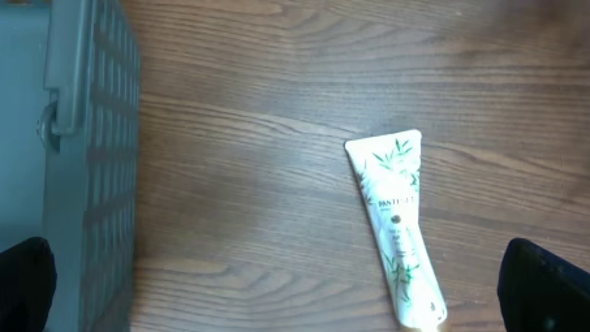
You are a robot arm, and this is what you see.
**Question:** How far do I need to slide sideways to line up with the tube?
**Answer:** 11.9 cm right

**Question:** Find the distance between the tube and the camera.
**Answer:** 43.4 cm

